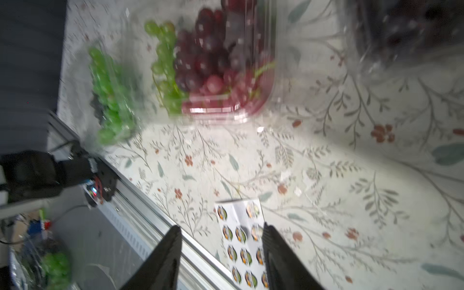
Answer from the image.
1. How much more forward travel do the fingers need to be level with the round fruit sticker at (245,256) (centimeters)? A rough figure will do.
8 cm ahead.
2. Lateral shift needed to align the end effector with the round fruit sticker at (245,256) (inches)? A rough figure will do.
Estimate: 1 in right.
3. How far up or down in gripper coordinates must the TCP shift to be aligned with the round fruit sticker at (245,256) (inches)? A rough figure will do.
Move 6 in down.
